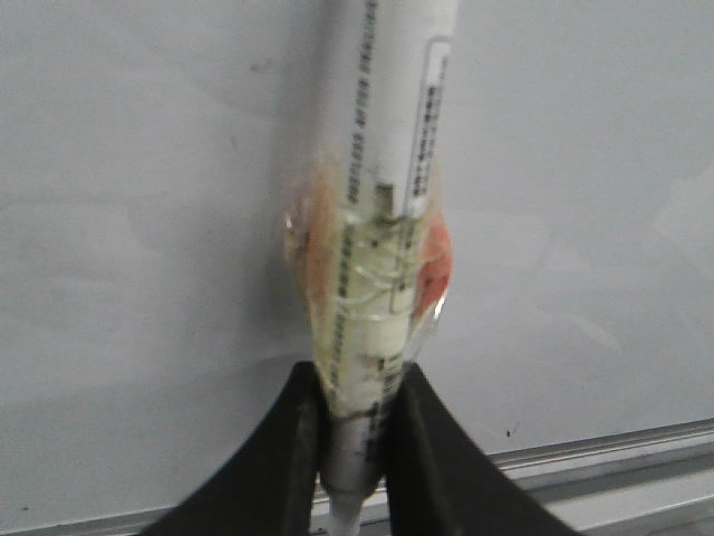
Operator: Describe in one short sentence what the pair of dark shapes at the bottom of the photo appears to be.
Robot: They appear to be the jaws of the gripper.
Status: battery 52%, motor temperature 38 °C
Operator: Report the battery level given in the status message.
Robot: 52%
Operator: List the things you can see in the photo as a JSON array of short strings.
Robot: ["long white object with dark printing", "orange-red and yellowish patch", "dark gripper jaws", "pale grey surface", "straight ridged edge"]
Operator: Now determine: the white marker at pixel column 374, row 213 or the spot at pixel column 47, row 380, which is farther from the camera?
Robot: The spot at pixel column 47, row 380, by depth.
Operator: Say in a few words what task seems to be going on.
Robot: Gripping or picking up an object
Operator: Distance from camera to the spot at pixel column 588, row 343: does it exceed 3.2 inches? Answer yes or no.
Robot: Yes.
